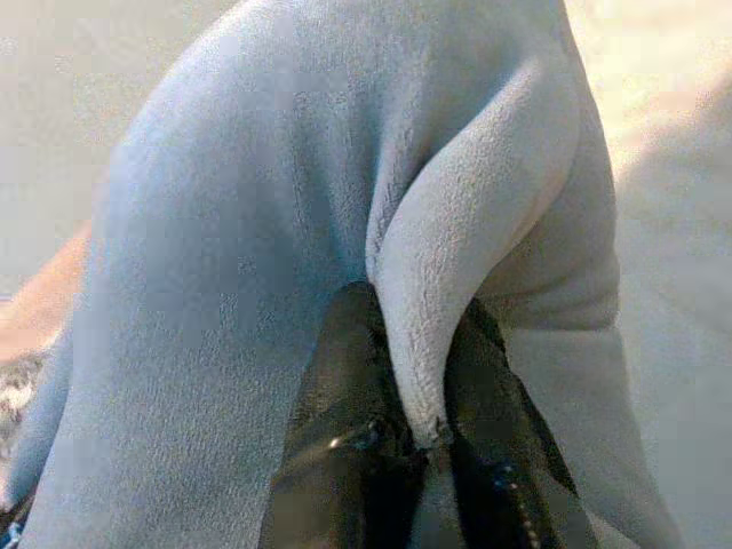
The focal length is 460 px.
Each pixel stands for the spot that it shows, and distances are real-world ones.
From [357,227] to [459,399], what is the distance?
4.2 cm

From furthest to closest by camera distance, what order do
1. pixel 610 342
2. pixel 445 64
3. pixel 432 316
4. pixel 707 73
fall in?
pixel 707 73
pixel 610 342
pixel 445 64
pixel 432 316

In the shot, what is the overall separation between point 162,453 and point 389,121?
2.94 inches

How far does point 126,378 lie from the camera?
91 mm

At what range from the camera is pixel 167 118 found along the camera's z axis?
0.106 meters

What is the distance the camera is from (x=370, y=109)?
0.296 ft

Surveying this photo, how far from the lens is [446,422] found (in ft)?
0.199

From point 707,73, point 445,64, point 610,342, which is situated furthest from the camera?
point 707,73

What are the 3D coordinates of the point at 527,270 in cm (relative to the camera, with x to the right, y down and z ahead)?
(3.7, 0.0, 10.5)

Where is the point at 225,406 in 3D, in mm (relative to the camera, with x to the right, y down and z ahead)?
(-26, 25, 86)

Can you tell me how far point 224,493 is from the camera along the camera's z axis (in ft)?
0.267

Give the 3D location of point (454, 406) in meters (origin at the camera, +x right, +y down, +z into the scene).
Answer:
(0.012, 0.018, 0.061)

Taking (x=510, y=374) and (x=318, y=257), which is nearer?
(x=510, y=374)

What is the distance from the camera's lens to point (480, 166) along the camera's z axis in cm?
7.4

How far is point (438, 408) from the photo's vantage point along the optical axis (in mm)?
61

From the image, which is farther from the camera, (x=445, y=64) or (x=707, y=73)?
(x=707, y=73)

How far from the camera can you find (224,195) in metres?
0.098

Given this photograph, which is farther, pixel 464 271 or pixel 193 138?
pixel 193 138

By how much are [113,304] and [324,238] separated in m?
0.048

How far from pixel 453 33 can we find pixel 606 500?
10.2 cm

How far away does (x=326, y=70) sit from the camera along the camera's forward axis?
0.094 meters

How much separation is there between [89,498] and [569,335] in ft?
0.363
